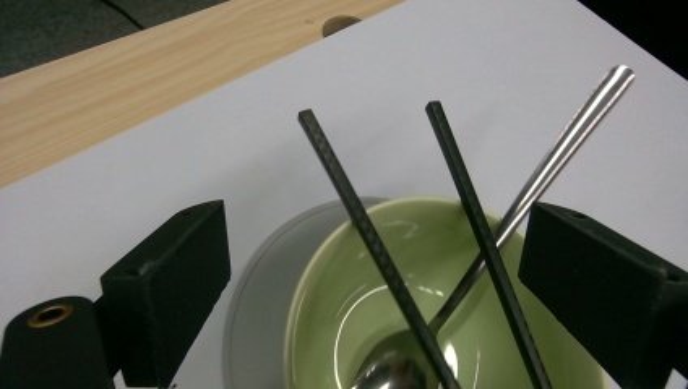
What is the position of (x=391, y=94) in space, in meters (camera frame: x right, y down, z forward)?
(0.036, -0.075, 0.265)

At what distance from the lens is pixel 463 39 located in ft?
1.005

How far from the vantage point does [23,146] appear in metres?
0.221

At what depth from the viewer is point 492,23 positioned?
1.058 ft

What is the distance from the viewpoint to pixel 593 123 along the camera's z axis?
138mm

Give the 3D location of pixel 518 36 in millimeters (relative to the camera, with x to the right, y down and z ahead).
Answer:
(161, -146, 322)

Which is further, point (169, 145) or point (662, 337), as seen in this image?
point (169, 145)

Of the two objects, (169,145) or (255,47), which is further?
(255,47)

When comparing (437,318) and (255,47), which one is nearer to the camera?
(437,318)

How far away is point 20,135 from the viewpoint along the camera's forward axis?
0.223 m

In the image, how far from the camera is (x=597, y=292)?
0.073 metres

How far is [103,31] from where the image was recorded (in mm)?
1050

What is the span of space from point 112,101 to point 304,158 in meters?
0.143

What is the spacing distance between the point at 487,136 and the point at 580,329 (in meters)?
0.208

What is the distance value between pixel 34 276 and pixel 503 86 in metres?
0.336

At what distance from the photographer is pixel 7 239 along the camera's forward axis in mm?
178

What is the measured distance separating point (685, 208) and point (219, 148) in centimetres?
34.9
